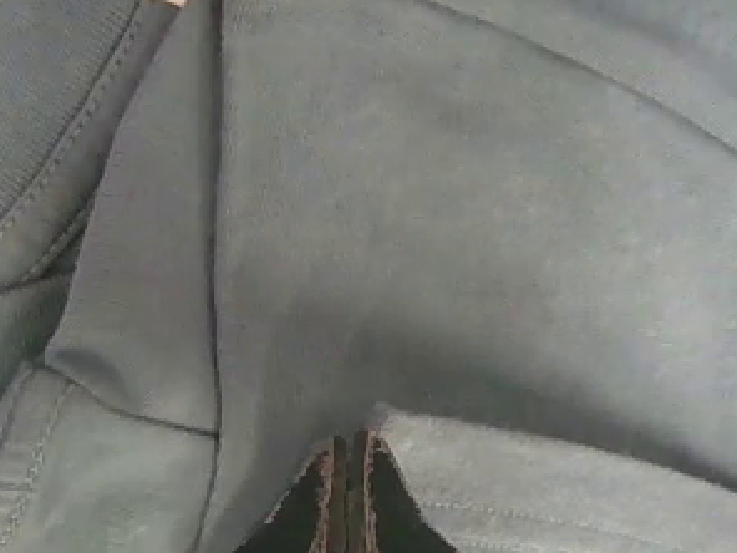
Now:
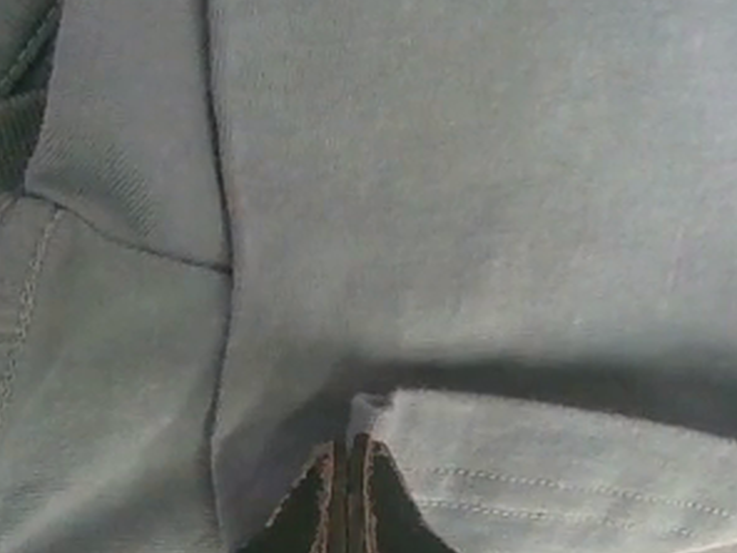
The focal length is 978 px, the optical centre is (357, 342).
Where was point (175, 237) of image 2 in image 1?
[171, 408]
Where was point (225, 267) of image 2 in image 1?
[213, 433]
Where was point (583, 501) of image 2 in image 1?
out of view
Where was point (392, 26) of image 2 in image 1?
[380, 229]
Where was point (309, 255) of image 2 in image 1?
[294, 423]
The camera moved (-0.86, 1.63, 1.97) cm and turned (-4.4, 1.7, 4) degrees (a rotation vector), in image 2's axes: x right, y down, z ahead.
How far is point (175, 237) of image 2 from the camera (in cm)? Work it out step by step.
Match in image 1: (171, 408)
Lens distortion: small
Without the rotation = (171, 408) rotated by (4.4, -1.7, -4) degrees = (144, 347)
Shift in y = 347 - 237 = 110 px
Pixels from centre = 347 - 342 = 5 px
Depth = (focal length * move down - pixels from centre * move ahead) / shift = (978 * 1.63 - 5 * 1.97) / 110 = (1594.14 - 9.85) / 110 = 1584.29 / 110 = 14.4 cm
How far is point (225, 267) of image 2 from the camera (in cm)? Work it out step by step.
Match in image 1: (213, 433)
Lens distortion: small
Without the rotation = (213, 433) rotated by (4.4, -1.7, -4) degrees = (188, 369)
Shift in y = 369 - 267 = 102 px
Pixels from centre = 369 - 342 = 27 px
Depth = (focal length * move down - pixels from centre * move ahead) / shift = (978 * 1.63 - 27 * 1.97) / 102 = (1594.14 - 53.19) / 102 = 1540.95 / 102 = 15.1 cm
